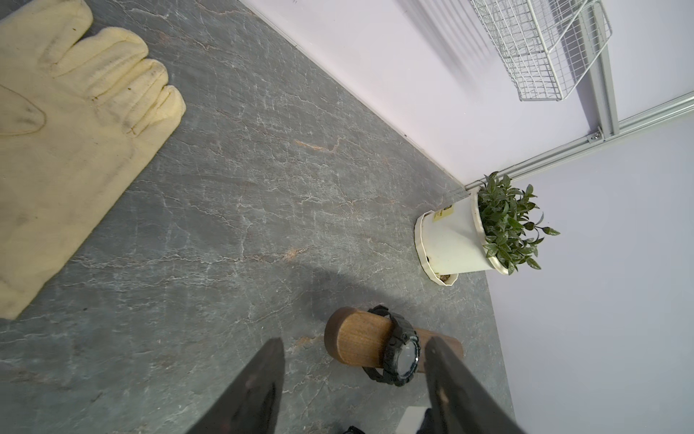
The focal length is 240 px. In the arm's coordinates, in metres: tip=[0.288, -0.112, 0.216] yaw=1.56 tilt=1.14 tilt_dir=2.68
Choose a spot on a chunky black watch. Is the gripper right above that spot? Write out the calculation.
Chunky black watch: pixel (401, 353)
Going straight down, the gripper lands at: (199, 352)
Error right in the image ≈ 0.167 m
Error up in the image ≈ 0.000 m
Image right, in the arm's axes = (cos(yaw), sin(yaw)) = (cos(1.56), sin(1.56)) = (0.011, 1.000)
Image up, in the arm's axes = (-sin(yaw), cos(yaw)) = (-1.000, 0.011)
Move = error right × image right + error up × image up = 0.167 × (0.011, 1.000) + 0.000 × (-1.000, 0.011) = (0.002, 0.167) m
New position = tip + move = (0.288, -0.112) + (0.002, 0.167) = (0.290, 0.055) m
Distance to move = √(0.002² + 0.167²) = 0.167 m
Lined up (within 0.02 m)? 0.167 ≥ 0.02, so no
